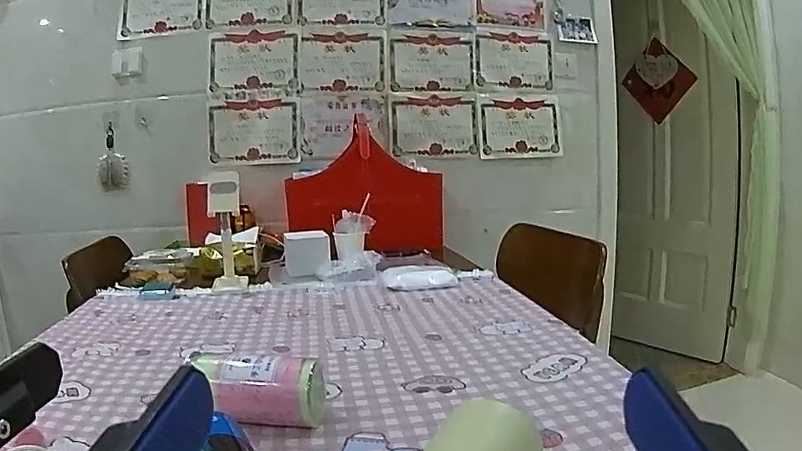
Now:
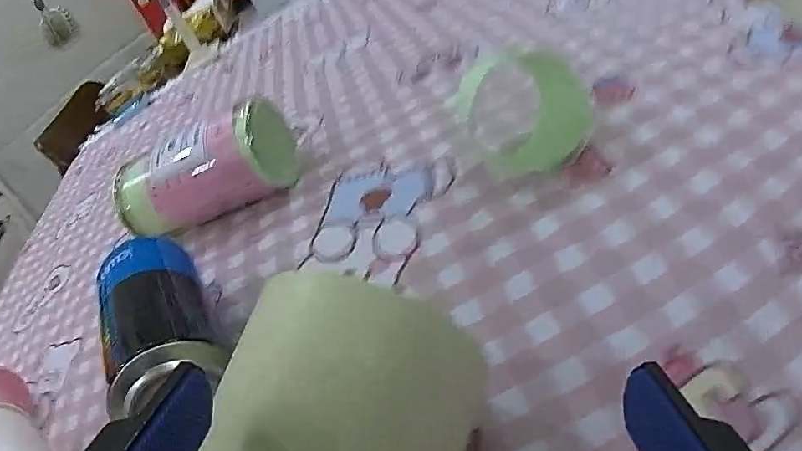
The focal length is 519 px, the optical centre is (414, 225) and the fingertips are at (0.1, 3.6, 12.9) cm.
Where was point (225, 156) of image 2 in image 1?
[283, 389]
